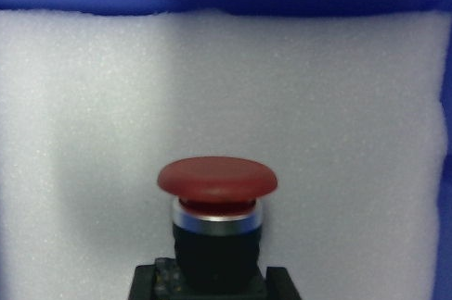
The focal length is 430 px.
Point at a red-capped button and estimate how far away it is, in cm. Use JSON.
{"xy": [200, 179], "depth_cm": 13.6}
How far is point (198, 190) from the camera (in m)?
0.133
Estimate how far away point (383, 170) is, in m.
0.162
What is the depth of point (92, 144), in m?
0.162
